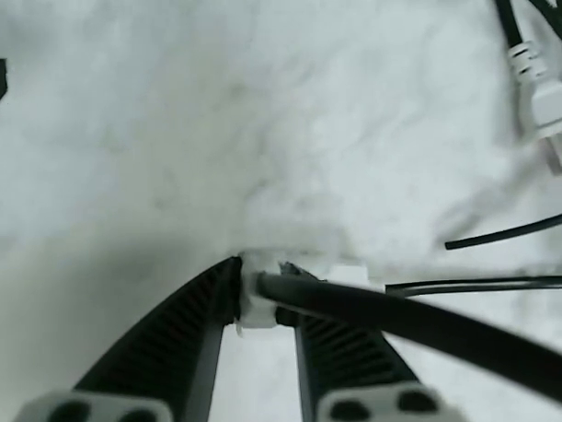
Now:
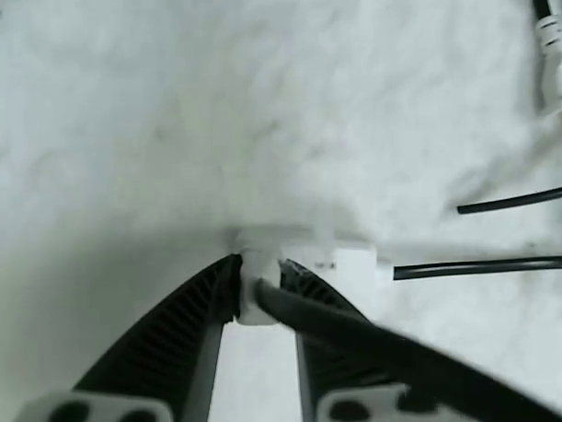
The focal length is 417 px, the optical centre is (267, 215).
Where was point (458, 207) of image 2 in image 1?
[446, 243]
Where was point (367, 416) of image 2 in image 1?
on the gripper
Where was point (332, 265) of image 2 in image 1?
hidden
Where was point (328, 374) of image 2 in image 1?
on the gripper
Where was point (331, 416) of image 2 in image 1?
on the gripper
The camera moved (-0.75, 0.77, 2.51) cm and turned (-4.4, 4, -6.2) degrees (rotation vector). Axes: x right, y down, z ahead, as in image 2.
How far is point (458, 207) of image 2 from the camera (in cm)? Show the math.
Same point in image 1: (446, 243)
Lens distortion: small
Corrected for the turn = (446, 243) rotated by (4.4, -4, 6.2) degrees = (410, 228)
Disparity in x = 410 - 458 = -48 px
Pixels from centre = 410 - 267 = 143 px
Depth = (focal length · move right - pixels from centre · move ahead) / disparity = (417 · (-0.75) - 143 · 2.51) / (-48) = (-312.75 - 358.93) / (-48) = -671.68 / (-48) = 14.0 cm
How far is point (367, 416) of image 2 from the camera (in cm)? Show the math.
Same point in image 1: it moves with the camera, so can't triangulate
Depth ≈ 7.2 cm
